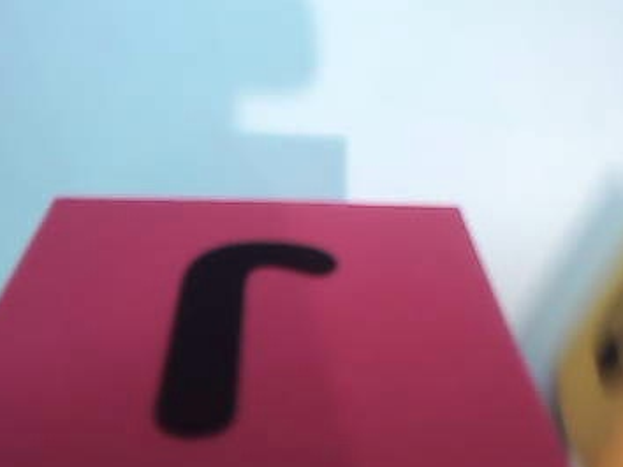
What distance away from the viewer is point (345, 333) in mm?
76

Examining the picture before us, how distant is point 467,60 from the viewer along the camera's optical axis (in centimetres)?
16.7

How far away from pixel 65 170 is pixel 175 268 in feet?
0.347

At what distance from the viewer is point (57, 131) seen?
0.590 ft

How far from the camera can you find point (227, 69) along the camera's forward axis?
0.567ft

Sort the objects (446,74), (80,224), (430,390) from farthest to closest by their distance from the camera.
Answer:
1. (446,74)
2. (80,224)
3. (430,390)

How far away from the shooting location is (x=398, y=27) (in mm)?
167

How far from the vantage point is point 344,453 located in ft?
0.200

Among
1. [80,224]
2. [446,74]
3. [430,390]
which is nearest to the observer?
[430,390]

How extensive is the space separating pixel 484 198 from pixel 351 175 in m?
0.030

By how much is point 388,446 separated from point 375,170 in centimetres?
11.6

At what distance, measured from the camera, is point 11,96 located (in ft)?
0.589

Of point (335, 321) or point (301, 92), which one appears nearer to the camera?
point (335, 321)

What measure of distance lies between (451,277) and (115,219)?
0.132 feet

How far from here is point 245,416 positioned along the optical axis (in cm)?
6.4

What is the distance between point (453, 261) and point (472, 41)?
89 millimetres

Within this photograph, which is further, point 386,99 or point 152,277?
point 386,99

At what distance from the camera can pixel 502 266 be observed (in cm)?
17.5

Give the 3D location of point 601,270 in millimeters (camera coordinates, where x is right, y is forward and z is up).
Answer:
(63, 172, -8)

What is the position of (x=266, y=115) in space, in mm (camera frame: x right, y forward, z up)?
(-10, 174, 26)

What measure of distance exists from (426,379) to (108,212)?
4.6 centimetres

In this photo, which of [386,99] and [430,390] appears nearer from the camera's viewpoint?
[430,390]

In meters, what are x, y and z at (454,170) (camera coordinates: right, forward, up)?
(0.031, 0.172, 0.014)
